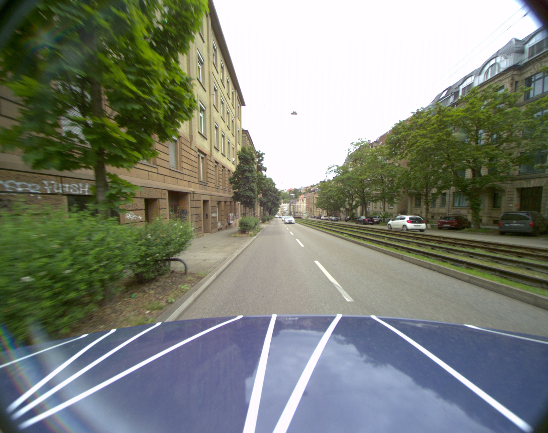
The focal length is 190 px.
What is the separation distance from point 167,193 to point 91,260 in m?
7.89

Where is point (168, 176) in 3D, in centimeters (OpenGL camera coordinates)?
(-515, 201, -928)

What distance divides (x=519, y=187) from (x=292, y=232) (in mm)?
22809

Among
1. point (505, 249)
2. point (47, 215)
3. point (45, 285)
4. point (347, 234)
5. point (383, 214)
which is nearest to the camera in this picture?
point (45, 285)

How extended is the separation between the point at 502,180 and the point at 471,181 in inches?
169

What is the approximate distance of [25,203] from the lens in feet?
12.9

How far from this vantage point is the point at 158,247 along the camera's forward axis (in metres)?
3.27

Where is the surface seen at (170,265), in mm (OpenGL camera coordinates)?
(-2019, -902, -3707)

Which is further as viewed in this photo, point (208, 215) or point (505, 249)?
point (208, 215)

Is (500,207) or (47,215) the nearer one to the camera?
(47,215)

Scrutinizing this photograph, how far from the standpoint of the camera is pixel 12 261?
1.46m

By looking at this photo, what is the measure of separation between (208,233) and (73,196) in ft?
32.9

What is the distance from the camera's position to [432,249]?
26.6 ft

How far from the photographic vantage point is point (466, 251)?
24.1 feet

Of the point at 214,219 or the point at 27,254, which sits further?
the point at 214,219

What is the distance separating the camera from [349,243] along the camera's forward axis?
32.3 feet

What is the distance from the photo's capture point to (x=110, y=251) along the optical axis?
7.01 feet

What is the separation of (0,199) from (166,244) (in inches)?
132

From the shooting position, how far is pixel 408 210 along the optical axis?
33.9m

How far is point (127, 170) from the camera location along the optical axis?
2585 millimetres

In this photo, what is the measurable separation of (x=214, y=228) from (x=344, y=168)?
3102cm

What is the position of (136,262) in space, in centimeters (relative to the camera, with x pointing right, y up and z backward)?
(-182, -58, -254)

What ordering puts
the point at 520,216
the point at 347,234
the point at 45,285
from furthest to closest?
1. the point at 520,216
2. the point at 347,234
3. the point at 45,285
